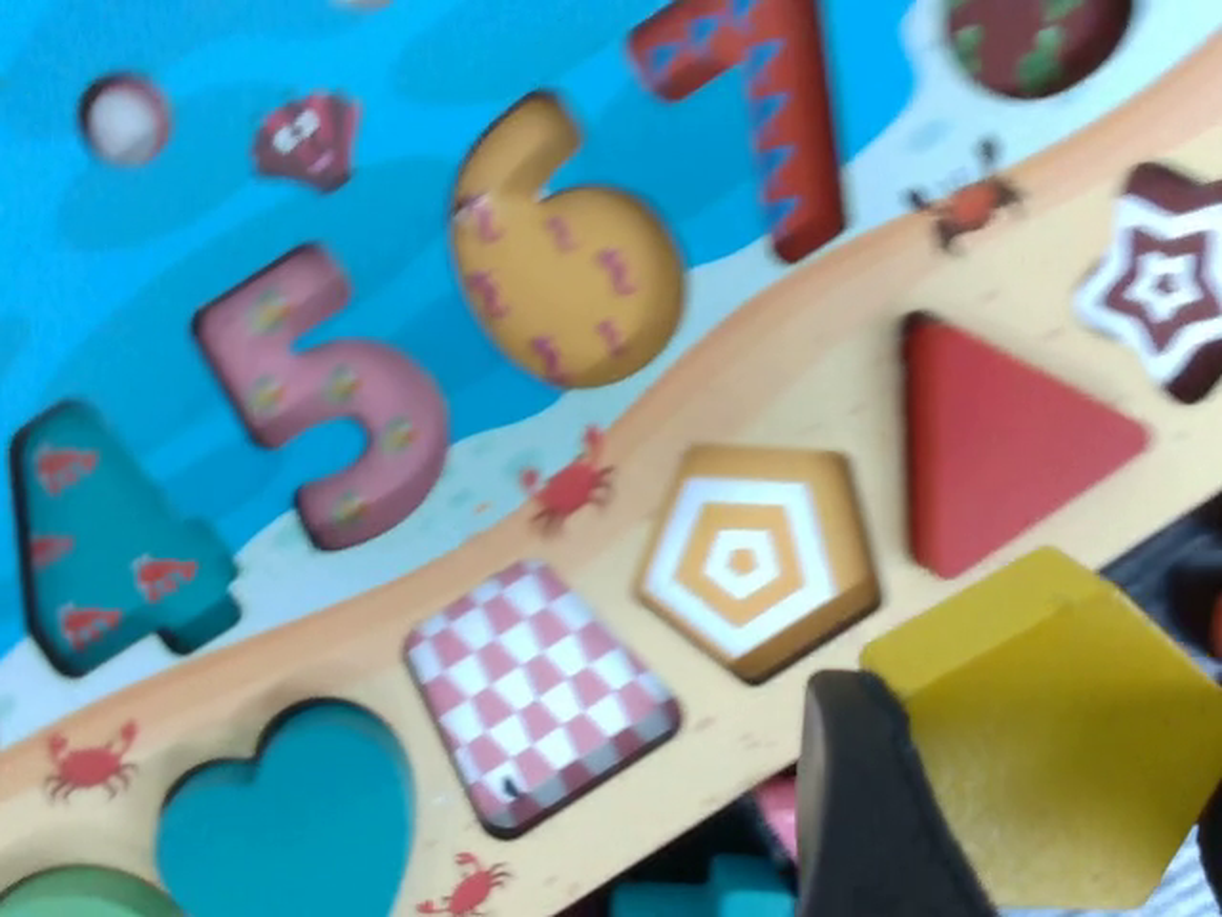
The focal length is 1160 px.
[INFO] the checked square located at <539, 694> measured width (cm): 3.0
[INFO] Distance (the red triangle located at <1003, 446>, the checked square located at <539, 694>) (cm): 8.0
[INFO] the red triangle located at <1003, 446> depth estimate (cm): 17.6
[INFO] the checked square located at <539, 694> distance to camera (cm): 17.9
